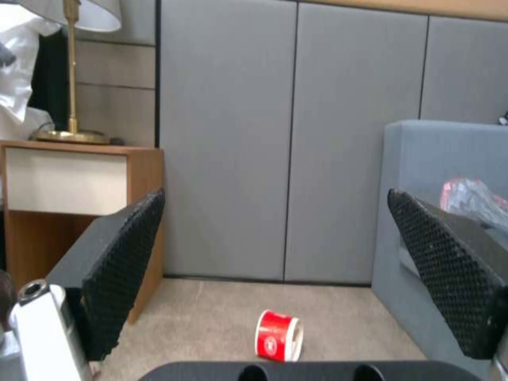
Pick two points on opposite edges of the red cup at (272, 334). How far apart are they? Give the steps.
Physical size ~ 14.4 cm
Endpoints: (256, 331), (302, 342)
Size in pixels = sqrt((302 - 256)**2 + (342 - 331)**2) = 47 px
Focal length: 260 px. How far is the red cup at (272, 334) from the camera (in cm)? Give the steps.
Depth = focal length * physical size / size in pixels = 260 * 14.4 / 47 = 79.7 cm
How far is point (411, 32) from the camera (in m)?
1.065
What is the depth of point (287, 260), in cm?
118.5
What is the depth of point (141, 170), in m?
0.873
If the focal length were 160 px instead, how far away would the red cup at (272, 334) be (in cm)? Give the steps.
Depth = focal length * physical size / size in pixels = 160 * 14.4 / 47 = 49.0 cm
